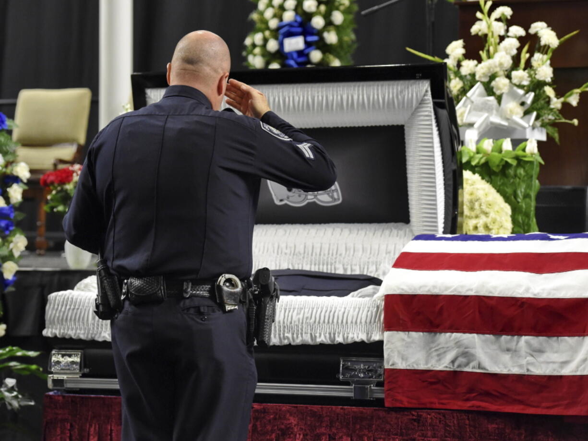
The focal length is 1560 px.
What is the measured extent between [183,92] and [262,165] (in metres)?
0.27

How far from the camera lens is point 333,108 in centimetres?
542

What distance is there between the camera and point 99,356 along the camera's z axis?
4352 mm

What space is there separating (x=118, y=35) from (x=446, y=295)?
25.1 ft

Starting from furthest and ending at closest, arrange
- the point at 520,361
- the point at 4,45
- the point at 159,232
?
the point at 4,45 > the point at 520,361 > the point at 159,232

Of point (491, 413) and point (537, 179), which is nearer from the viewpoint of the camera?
point (491, 413)

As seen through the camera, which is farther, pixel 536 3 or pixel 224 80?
pixel 536 3

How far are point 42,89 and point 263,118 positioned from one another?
33.9 feet

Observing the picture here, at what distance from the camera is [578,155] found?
7816mm

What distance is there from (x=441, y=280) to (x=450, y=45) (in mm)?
3876

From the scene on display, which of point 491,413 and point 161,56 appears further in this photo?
point 161,56

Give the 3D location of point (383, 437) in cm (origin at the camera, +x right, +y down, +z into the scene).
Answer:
(23, 55, 395)

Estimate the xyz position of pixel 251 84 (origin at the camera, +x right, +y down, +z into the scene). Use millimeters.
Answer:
(-141, -456, 5223)

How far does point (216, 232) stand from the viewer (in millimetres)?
3168

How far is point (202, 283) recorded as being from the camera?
3.16m

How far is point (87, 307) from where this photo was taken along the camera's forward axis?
14.1ft

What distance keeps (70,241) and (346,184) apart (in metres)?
2.66

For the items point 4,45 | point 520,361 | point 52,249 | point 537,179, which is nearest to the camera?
point 520,361

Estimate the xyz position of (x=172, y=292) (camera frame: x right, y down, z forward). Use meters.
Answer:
(-0.24, 0.15, 3.13)

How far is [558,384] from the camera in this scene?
3652 millimetres

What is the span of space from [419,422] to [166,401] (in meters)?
0.85

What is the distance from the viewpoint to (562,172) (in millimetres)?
7863

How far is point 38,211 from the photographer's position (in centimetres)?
1213
